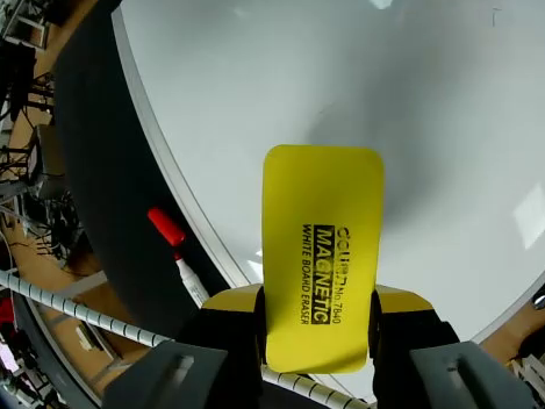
> the depth at the red-capped white marker pen located at column 193, row 284 (cm)? Roughly is fine.
20
> Check whether the distance from the camera to the flat yellow whiteboard eraser located at column 322, row 248 is below 3.7 cm.
No
> How far away does the spot at column 352, row 279 sit from the point where this was shot (cm)? Roughly is fine.
9
> Looking from the camera, how much further away is the spot at column 143, row 268 than the spot at column 380, row 56 (cm)? Roughly is fine.
8
> What's the spatial distance between the spot at column 143, row 268 and the red-capped white marker pen located at column 193, row 284 (cm)? Roughly is fine.
7
> Of the spot at column 361, row 199 and the spot at column 418, row 153, which one is farther from the camera?
spot at column 418, row 153
> Find the depth of the spot at column 466, row 216. (in cm) Roughly is fine.
15
> I want to know how far the spot at column 203, row 236 is from the camera. (in cm) Roughly is fine.
20
